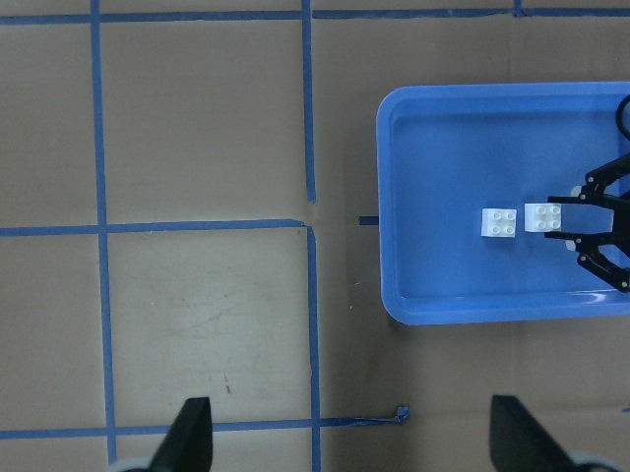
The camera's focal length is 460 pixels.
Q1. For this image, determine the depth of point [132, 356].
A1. 534 mm.

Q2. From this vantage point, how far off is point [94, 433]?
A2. 536 mm.

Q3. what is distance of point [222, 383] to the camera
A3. 538 mm.

